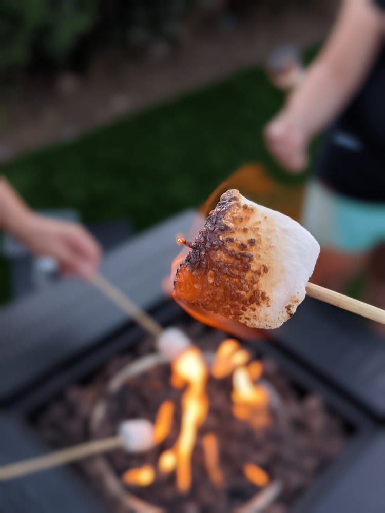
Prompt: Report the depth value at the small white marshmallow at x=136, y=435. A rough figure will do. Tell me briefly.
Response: Estimated at 766 millimetres.

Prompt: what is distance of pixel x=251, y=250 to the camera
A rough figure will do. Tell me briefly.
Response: 580 millimetres.

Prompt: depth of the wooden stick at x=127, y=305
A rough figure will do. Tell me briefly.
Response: That's 877 millimetres.

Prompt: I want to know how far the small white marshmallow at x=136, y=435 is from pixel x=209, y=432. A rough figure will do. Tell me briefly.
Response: About 86 millimetres apart.

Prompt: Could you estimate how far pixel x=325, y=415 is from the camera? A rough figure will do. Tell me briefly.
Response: Close to 834 millimetres.

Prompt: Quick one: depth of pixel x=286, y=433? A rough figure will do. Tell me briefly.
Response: 814 millimetres or so.

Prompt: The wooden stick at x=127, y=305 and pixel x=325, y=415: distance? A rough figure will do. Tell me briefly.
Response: Around 242 millimetres, point to point.

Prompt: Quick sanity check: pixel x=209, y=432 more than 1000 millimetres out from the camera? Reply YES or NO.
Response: NO.

